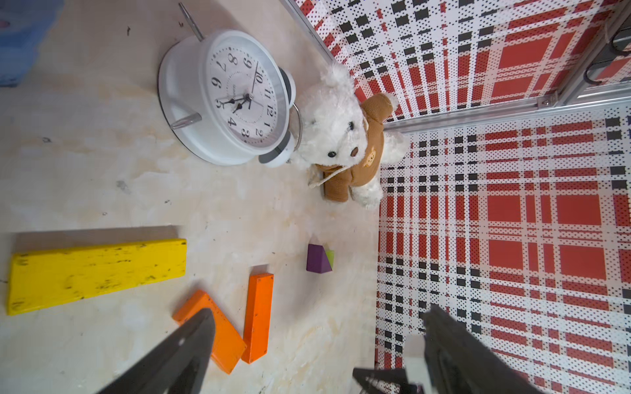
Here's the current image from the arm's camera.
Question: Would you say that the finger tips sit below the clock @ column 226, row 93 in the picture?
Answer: Yes.

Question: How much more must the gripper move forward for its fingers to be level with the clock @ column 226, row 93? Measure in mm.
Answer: 147mm more.

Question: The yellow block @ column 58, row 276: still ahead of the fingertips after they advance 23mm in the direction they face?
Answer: yes

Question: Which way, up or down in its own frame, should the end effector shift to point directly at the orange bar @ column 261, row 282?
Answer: The gripper should go down.

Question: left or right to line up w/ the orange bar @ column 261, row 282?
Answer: Going by the photo, left.

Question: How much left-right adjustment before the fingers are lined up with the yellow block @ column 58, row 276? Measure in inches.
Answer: 6.0in to the left, roughly.

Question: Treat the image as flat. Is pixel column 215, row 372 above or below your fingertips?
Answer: In the image, pixel column 215, row 372 is below the fingertips.

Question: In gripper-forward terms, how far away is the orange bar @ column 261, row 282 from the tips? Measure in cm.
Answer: Approx. 13.2cm.

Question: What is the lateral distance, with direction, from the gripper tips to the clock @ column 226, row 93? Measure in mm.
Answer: Approximately 79mm to the left.

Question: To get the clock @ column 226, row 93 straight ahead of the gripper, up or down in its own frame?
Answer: Move the gripper up.

